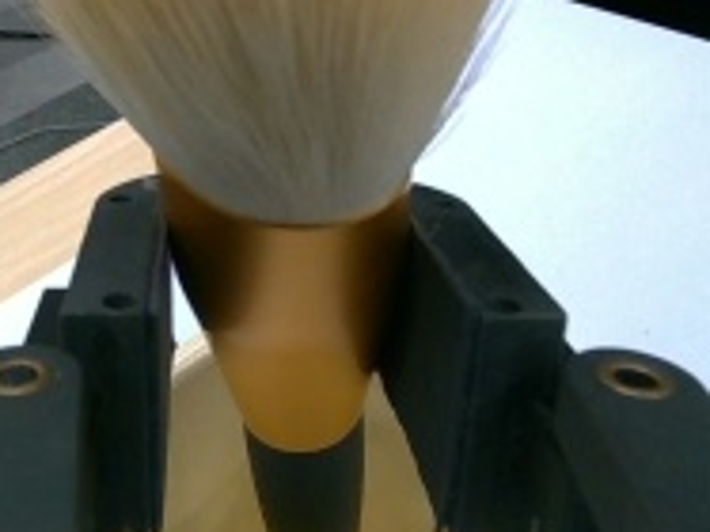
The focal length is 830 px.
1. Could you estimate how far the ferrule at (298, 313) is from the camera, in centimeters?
From the lens, the ferrule at (298, 313) is about 9.0 centimetres away.
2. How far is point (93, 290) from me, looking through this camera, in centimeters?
Point (93, 290) has a depth from the camera of 7.8 centimetres.
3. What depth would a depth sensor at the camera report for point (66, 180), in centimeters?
In this image, the depth of point (66, 180) is roughly 41.8 centimetres.
